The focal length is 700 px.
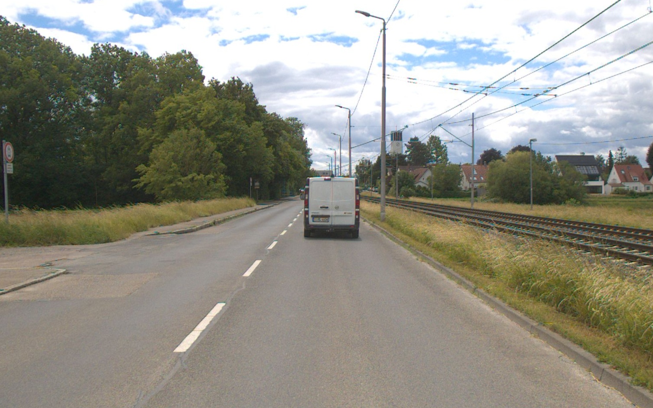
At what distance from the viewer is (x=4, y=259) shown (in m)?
17.7

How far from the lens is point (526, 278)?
10212mm

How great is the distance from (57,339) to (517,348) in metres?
4.80

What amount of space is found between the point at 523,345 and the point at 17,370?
4.83 meters

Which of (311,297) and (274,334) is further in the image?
(311,297)

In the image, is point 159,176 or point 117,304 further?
point 159,176

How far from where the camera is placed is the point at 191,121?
79686mm

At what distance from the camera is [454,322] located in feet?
27.7

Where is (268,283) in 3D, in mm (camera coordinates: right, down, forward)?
(-971, 1272, 11762)

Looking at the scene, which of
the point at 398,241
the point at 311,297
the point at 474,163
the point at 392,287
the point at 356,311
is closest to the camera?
the point at 356,311

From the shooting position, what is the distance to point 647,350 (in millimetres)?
6379

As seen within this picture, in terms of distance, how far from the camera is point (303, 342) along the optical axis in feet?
23.6

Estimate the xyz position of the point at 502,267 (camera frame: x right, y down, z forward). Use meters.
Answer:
(3.05, 1.05, 12.10)

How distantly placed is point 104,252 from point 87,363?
13.8 meters

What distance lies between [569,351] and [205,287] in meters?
6.15

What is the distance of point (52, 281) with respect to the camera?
506 inches

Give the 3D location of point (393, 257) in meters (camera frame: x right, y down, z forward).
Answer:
(1.58, 1.22, 16.58)

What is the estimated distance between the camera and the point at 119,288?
458 inches

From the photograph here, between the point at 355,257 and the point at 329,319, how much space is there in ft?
26.7

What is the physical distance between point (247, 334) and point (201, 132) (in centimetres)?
7052

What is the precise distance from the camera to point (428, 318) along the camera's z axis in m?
8.74

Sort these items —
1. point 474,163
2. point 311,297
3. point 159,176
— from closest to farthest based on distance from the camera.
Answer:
point 311,297, point 474,163, point 159,176

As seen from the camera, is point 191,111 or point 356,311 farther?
point 191,111
